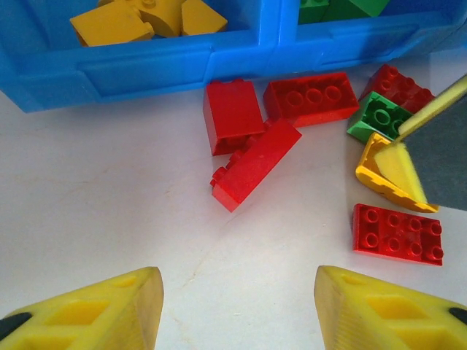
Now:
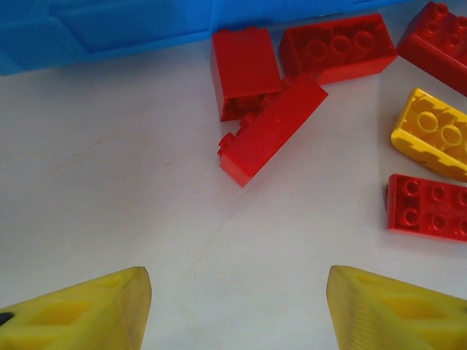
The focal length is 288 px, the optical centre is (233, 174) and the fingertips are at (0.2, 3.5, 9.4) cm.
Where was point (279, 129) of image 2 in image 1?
[262, 163]
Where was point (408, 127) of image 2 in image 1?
[369, 165]
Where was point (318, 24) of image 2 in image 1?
[295, 79]
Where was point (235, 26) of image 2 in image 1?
[225, 78]
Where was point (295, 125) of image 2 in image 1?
[275, 161]
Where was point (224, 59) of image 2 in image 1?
[216, 106]
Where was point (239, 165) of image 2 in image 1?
[229, 194]
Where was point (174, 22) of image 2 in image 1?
[175, 74]
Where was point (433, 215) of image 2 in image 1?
[389, 238]
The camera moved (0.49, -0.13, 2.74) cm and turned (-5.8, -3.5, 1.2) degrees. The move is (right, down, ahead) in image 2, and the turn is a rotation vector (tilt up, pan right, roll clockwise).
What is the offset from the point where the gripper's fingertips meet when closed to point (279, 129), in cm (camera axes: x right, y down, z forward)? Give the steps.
In image 1: (262, 163)
Lens distortion: small
Corrected for the turn = (262, 163) rotated by (5.8, 3.5, -1.2) degrees = (280, 133)
Shift in y = 133 - 129 = 4 px, too small to triangulate
Estimated depth ~ 14.5 cm
Right of the camera = (x - centre x) * depth / focal length = (279 - 233) * 14.5 / 288 = 2.3 cm
Down from the camera = (y - centre y) * depth / focal length = (129 - 174) * 14.5 / 288 = -2.3 cm
From the fingertips = (right, down, depth) - fingertips = (2.3, -2.3, 14.5) - (0.2, 3.5, 9.4) = (2.1, -5.8, 5.1) cm
Would the fingertips close on that exact spot? no
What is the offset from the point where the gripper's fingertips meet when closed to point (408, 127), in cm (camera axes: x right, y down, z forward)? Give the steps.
In image 1: (369, 165)
Lens distortion: small, but there's too little parallax to triangulate reliably
Estimated depth ~ 16.4 cm
Right of the camera = (x - centre x) * depth / focal length = (408 - 233) * 16.4 / 288 = 10.0 cm
Down from the camera = (y - centre y) * depth / focal length = (127 - 174) * 16.4 / 288 = -2.7 cm
From the fingertips = (right, down, depth) - fingertips = (10.0, -2.7, 16.4) - (0.2, 3.5, 9.4) = (9.8, -6.2, 7.0) cm
Would the fingertips close on that exact spot? no
